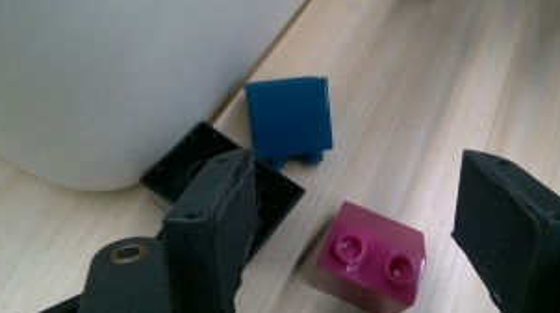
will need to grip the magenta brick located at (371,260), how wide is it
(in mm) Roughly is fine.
About 32 mm.

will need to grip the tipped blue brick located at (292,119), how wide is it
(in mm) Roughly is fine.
About 31 mm.

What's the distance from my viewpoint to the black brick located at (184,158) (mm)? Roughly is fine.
About 143 mm.

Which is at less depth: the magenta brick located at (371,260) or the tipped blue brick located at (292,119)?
The magenta brick.

